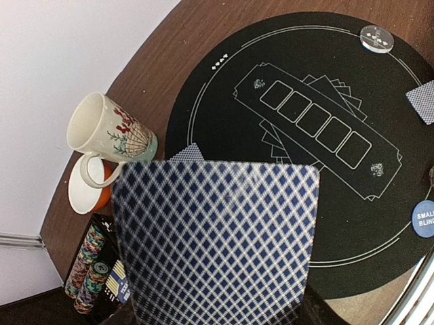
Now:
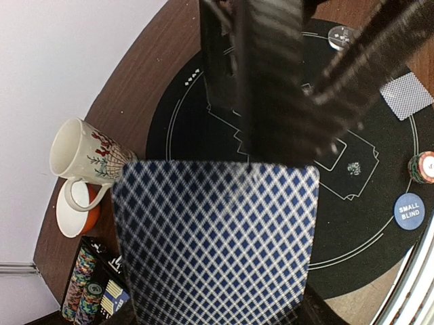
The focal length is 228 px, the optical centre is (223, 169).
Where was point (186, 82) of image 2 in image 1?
[213, 67]
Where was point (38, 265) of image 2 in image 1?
[45, 240]
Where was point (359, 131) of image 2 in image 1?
[384, 132]
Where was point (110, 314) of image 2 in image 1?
[114, 296]
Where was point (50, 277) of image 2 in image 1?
[55, 252]
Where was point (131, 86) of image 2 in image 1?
[155, 66]
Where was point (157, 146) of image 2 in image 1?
[179, 128]
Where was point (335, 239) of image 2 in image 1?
[352, 238]
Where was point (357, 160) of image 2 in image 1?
[380, 161]
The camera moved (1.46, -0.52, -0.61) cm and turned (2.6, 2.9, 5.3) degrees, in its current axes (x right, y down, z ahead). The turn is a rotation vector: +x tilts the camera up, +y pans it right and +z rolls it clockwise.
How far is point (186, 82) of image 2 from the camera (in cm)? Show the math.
In image 1: (213, 67)
Lens distortion: too large to triangulate
Depth by eye ≈ 40.3 cm
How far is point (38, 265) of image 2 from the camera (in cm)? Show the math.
In image 1: (45, 240)
Lens distortion: too large to triangulate
Depth by eye ≈ 45.0 cm
